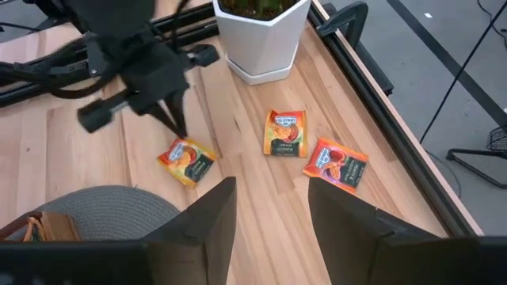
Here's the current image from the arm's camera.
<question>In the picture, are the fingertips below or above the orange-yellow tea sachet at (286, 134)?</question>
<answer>below</answer>
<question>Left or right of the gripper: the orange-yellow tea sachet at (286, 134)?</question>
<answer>right</answer>
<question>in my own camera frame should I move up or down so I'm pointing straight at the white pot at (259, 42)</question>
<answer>up</answer>
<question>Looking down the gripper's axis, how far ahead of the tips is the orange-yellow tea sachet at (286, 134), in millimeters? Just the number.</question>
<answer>283</answer>
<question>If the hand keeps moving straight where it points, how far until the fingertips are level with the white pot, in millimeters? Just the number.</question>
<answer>284</answer>
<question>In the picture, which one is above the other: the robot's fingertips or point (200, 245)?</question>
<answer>the robot's fingertips</answer>
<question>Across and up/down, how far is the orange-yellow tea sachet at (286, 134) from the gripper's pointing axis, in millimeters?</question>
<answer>right 43, down 72</answer>
